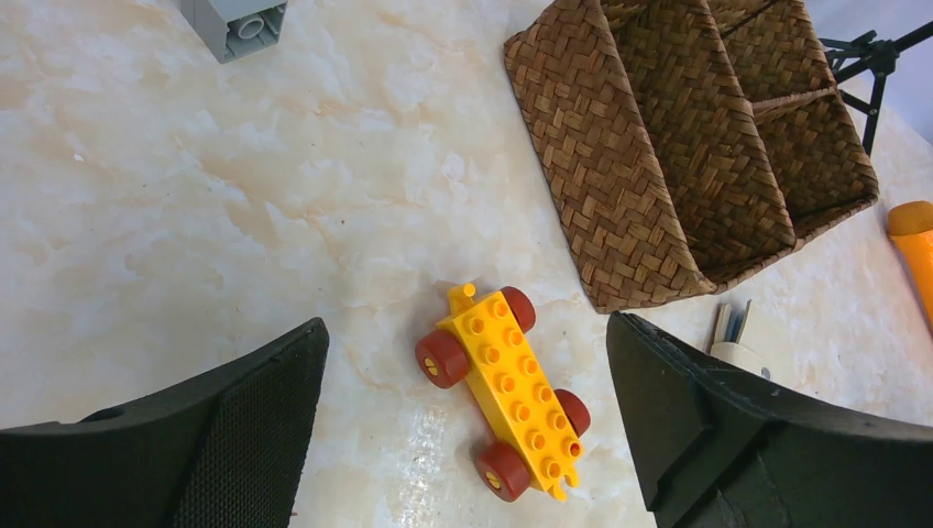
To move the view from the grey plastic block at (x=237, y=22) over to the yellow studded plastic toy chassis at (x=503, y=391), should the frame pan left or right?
Right
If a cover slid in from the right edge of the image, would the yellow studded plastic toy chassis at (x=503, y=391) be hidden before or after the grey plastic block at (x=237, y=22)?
Before
